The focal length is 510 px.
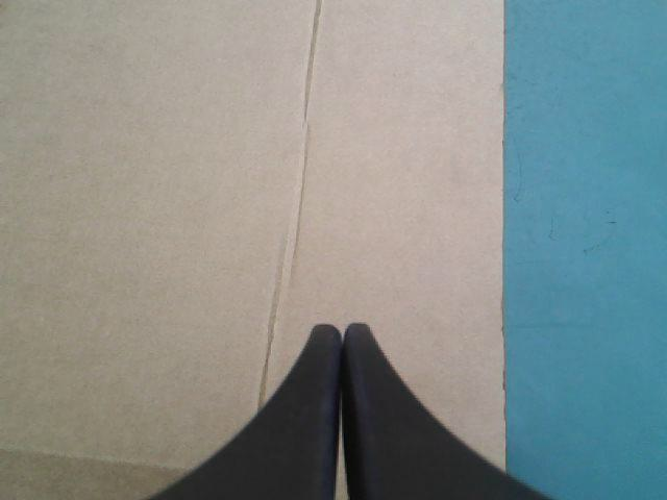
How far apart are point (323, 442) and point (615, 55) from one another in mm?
274

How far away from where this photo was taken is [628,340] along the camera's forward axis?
0.732ft

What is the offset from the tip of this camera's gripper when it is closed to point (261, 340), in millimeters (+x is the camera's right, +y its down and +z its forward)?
(-34, 20, 112)

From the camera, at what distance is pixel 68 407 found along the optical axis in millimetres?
231

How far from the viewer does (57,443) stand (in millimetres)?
226

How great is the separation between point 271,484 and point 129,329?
0.656ft

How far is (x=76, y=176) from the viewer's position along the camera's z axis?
0.270m

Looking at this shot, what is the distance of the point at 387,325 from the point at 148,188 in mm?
139

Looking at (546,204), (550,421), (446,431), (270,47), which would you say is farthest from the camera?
(270,47)

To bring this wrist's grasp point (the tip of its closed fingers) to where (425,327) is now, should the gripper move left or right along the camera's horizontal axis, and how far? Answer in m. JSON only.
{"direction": "right", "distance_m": 0.040}

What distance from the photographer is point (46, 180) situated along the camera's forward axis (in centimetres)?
27.1

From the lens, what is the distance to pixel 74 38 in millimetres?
302

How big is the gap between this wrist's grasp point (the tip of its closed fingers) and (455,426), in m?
0.119

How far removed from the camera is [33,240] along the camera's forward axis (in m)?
0.260

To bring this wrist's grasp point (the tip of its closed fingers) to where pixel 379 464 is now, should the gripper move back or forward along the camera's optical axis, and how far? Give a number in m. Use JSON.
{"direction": "back", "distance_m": 0.056}

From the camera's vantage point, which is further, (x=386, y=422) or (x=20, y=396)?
(x=20, y=396)

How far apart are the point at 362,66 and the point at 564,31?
109mm

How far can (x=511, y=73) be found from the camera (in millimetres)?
272

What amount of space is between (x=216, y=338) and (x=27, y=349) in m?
0.088

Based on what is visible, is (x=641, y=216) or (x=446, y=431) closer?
(x=446, y=431)

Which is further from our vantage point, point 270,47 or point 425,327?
point 270,47

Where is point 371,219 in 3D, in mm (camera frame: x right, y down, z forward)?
(19, -3, 250)

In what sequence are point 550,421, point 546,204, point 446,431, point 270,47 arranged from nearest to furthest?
point 446,431
point 550,421
point 546,204
point 270,47

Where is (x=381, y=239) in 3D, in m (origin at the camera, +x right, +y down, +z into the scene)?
(0.024, 0.006, 0.247)

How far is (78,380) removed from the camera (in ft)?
0.769

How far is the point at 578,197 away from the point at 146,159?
0.711 ft

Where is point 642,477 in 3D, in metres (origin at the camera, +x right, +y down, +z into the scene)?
(0.123, 0.100, 0.205)
